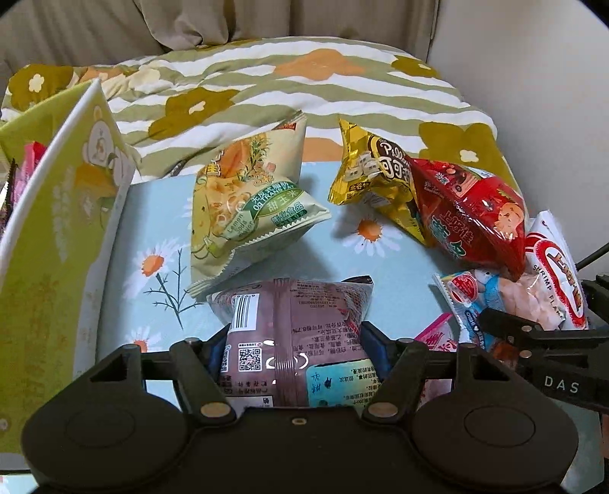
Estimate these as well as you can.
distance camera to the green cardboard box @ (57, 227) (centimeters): 13.1
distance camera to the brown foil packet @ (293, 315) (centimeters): 12.0
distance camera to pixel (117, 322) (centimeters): 19.2
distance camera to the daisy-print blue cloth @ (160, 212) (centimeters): 24.3
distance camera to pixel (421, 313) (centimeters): 20.4
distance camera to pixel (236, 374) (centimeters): 10.8
